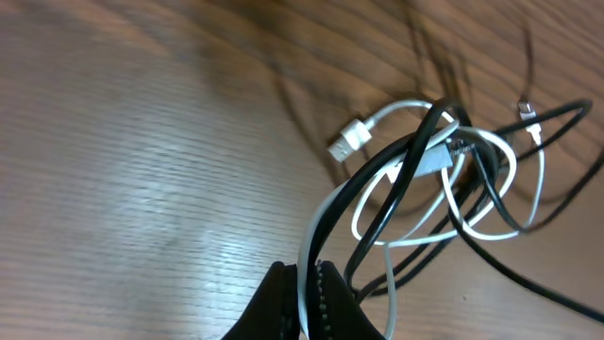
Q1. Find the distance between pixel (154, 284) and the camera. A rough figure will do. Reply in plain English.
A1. Depth: 20 cm.

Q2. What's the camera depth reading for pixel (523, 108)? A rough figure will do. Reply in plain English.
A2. It's 22 cm away.

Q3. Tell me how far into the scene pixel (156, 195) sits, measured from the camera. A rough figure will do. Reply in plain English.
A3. 18 cm or so.

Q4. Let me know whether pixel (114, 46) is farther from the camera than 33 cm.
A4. No.

